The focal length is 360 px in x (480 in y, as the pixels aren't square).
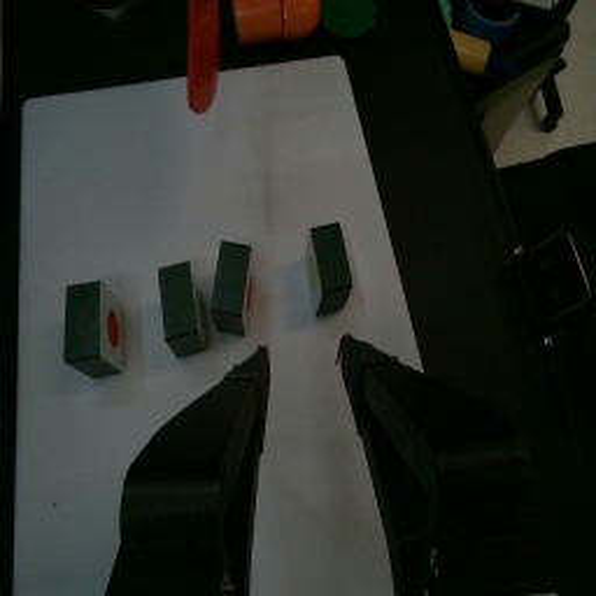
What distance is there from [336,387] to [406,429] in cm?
13.5

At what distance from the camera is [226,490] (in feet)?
0.25

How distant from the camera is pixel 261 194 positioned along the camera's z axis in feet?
0.83

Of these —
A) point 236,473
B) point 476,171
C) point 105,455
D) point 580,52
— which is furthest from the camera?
point 580,52

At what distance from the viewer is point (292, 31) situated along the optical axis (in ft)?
0.91

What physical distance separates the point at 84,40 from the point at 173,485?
322mm

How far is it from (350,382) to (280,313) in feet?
0.33

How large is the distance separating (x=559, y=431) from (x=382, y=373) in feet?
0.58

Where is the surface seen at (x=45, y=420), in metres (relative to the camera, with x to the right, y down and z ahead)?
(-0.147, 0.053, 0.206)

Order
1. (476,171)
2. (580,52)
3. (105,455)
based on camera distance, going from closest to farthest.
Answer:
(105,455)
(476,171)
(580,52)

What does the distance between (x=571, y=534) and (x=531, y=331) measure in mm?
89

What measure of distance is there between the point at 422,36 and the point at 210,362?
10.61 inches

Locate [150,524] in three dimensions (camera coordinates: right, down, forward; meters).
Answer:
(-0.029, 0.033, 0.069)

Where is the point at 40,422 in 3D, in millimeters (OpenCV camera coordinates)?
(-150, 53, 205)

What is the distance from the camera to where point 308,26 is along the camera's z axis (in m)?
0.28

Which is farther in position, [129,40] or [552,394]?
[129,40]

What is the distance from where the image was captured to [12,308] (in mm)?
223

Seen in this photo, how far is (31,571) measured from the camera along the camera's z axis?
0.606ft

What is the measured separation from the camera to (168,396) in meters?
0.21

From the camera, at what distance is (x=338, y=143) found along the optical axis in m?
0.27

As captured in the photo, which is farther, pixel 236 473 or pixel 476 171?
pixel 476 171

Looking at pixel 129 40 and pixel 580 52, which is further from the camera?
pixel 580 52

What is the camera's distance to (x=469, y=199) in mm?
260
